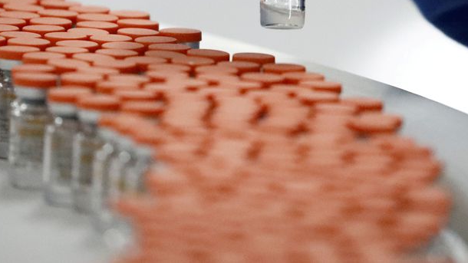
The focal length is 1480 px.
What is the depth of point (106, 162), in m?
0.455
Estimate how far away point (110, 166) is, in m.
0.452
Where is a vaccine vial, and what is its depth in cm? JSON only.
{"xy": [60, 143], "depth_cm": 47.3}
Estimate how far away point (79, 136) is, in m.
0.469
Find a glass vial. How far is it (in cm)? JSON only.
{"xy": [87, 147], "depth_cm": 46.8}
